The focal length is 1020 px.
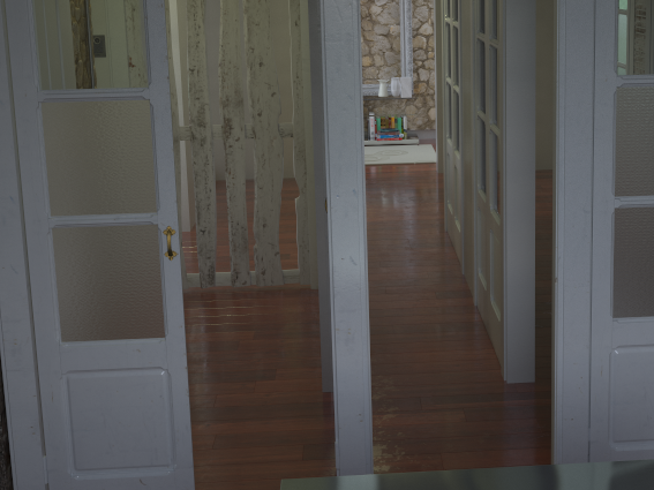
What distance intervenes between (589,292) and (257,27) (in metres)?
3.26

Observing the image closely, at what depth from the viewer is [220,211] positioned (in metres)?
8.76

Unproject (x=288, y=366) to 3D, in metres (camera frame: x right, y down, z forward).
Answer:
(-0.19, 0.62, 5.35)

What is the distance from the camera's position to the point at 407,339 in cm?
563

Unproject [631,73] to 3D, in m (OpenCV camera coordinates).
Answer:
(1.05, -0.59, 3.42)

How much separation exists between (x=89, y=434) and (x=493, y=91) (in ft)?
8.58

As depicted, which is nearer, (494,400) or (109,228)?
(109,228)

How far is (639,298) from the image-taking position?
11.9 feet

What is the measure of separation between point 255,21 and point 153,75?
286 cm

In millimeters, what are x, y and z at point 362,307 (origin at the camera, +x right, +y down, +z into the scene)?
(128, 218, 3641)

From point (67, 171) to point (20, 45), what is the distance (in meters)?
0.44

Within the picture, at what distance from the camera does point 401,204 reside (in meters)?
8.74

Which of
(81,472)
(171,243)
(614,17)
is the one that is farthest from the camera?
(81,472)

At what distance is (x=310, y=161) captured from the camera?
635cm

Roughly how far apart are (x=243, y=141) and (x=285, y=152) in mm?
3601

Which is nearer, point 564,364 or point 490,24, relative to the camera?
point 564,364

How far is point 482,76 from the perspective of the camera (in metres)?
5.66

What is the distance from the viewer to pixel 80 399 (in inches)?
148

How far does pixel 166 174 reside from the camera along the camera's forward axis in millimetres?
3523

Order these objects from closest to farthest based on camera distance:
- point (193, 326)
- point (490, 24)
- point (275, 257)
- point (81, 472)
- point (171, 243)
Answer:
point (171, 243) < point (81, 472) < point (490, 24) < point (193, 326) < point (275, 257)

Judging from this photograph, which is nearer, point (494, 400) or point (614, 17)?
point (614, 17)

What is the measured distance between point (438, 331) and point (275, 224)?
4.53 feet

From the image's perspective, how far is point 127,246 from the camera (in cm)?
361
